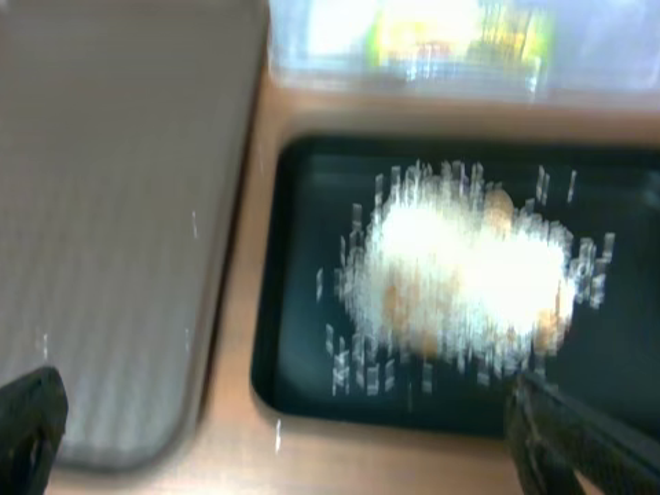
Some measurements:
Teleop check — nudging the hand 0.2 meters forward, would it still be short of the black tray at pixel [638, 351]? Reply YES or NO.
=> NO
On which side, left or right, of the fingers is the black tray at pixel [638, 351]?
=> Right
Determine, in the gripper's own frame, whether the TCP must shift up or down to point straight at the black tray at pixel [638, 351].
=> Down
